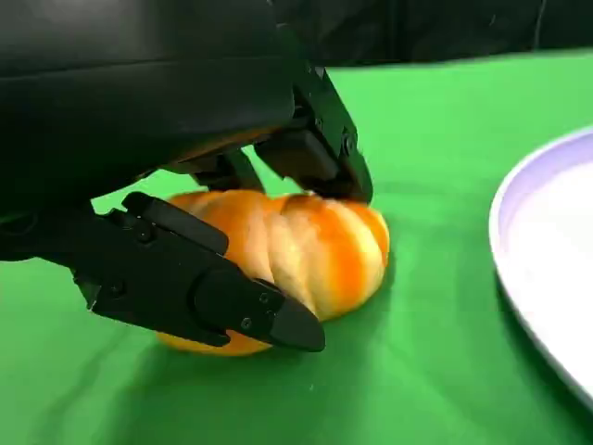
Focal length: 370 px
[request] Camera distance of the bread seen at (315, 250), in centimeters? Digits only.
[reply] 13.0
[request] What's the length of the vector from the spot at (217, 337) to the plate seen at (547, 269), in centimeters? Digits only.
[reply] 12.5
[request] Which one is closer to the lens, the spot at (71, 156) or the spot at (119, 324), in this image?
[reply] spot at (71, 156)
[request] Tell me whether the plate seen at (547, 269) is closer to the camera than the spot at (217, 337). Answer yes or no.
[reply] no
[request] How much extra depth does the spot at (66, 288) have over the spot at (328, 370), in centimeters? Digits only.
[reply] 6.5
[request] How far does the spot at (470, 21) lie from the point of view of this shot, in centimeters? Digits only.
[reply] 61.4
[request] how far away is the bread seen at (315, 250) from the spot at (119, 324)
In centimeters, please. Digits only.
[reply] 10.0
